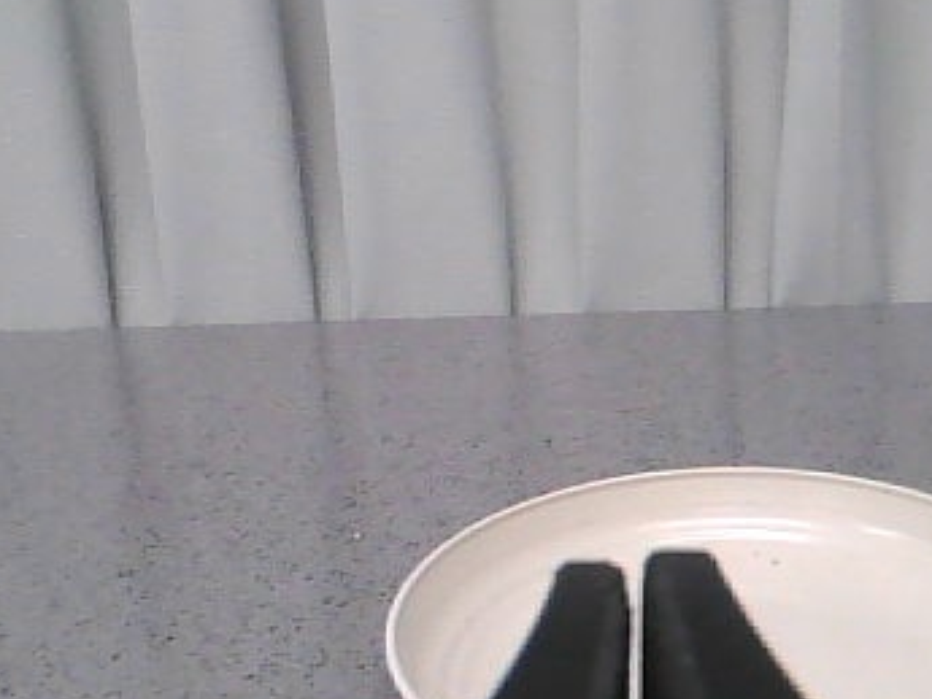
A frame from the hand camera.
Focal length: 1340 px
Prompt: In this photo, is the gripper on the right or the left side of the white plate at [925, 624]?
[A] right
[B] left
Response: [B] left

Prompt: Would going 20 cm forward take the gripper's fingertips beyond the white plate at [925, 624]?
[A] Yes
[B] No
Response: [B] No

